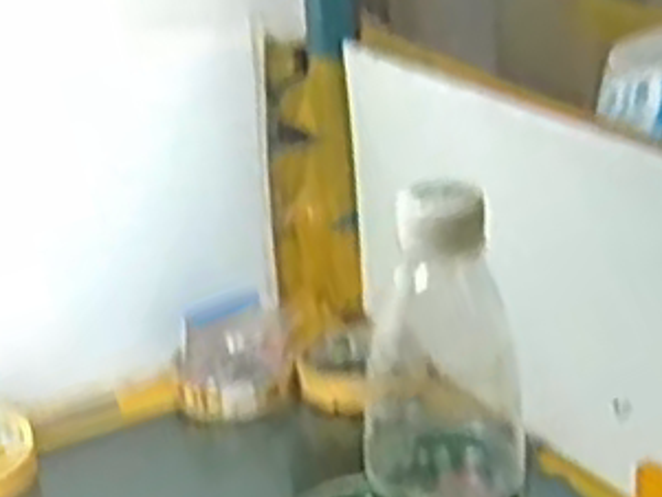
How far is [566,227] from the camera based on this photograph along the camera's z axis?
698 mm

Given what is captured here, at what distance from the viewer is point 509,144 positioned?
0.718 meters

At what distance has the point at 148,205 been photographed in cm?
87.5

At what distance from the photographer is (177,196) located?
871mm

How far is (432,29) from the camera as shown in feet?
3.541

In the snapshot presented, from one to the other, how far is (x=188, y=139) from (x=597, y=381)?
32.1 centimetres

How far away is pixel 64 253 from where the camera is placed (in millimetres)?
887

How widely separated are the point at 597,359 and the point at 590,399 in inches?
0.97

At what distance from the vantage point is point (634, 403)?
68.5cm

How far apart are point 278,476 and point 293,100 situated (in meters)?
0.277

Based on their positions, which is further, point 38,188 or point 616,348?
point 38,188

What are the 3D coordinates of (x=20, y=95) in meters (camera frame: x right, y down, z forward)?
(-0.209, -0.103, 0.861)

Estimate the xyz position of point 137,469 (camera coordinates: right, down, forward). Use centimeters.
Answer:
(-13.5, 15.4, 89.7)

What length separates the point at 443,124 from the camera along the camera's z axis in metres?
0.761

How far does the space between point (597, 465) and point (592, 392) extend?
0.042m

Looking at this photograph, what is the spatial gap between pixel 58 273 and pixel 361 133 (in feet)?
0.759

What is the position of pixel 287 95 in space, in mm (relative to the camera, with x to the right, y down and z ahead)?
(-31, -106, 896)

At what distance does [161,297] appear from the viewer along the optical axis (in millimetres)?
884

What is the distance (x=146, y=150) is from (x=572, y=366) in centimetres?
32.5
